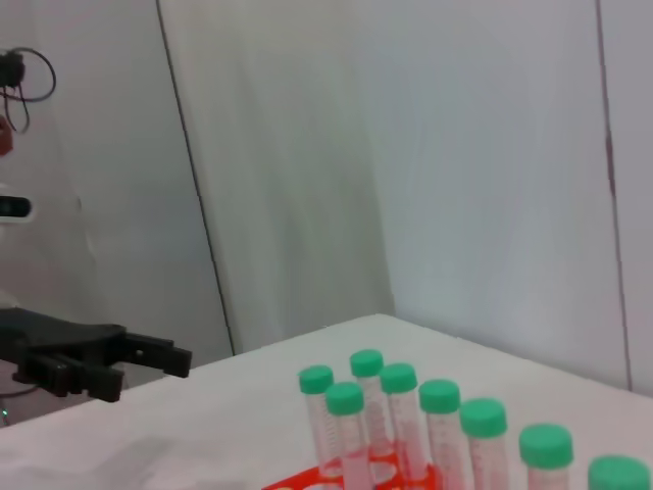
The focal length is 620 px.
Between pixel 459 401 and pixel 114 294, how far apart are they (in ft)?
5.465

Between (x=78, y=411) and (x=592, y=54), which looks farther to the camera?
(x=78, y=411)

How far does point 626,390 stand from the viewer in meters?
0.558

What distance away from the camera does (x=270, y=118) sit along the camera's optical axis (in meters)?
1.290

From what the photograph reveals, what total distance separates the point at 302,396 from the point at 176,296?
127.0 centimetres

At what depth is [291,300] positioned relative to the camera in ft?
4.703

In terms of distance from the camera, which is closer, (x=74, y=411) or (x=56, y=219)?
(x=74, y=411)

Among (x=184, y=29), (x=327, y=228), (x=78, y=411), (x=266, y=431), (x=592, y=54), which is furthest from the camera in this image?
(x=184, y=29)

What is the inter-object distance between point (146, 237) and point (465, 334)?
126.2 centimetres

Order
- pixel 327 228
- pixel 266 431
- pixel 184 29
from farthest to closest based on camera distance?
pixel 184 29 > pixel 327 228 > pixel 266 431

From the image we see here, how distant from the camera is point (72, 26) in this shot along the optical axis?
1.541 m

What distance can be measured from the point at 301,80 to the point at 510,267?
0.644 meters

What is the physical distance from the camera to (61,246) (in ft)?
5.778

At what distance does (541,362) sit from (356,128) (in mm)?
531

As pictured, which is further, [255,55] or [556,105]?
[255,55]

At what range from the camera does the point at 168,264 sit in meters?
1.826

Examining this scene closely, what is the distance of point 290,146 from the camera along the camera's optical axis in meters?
1.248

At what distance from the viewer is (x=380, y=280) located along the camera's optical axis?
109.0 cm

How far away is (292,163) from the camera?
49.59 inches

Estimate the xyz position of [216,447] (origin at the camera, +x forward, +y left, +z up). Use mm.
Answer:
(575, 108, -186)

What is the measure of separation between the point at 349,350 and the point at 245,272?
2.954 feet

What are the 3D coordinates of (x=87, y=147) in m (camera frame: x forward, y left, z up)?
(1.683, 0.665, 0.268)

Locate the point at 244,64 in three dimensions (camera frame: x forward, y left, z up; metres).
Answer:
(1.325, 0.190, 0.389)
